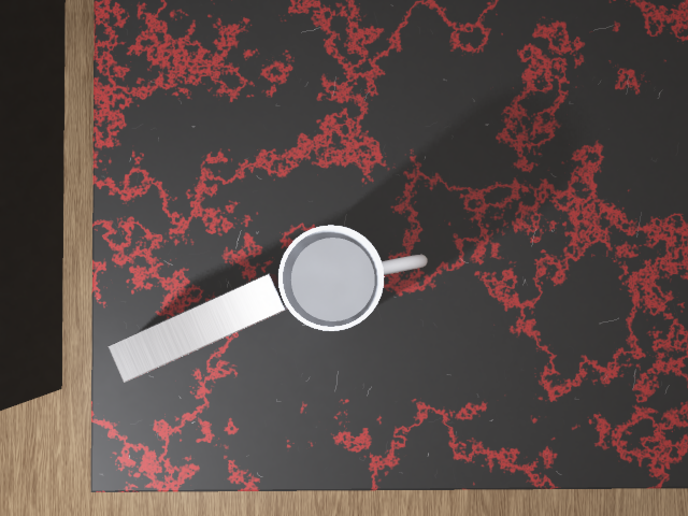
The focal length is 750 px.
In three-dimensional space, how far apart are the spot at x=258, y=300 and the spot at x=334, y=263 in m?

0.08

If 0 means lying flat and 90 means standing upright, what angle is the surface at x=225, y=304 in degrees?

0

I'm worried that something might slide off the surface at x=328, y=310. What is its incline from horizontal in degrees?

0

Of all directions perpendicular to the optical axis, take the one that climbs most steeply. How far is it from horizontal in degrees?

2

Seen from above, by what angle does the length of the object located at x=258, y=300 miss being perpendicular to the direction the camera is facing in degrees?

24

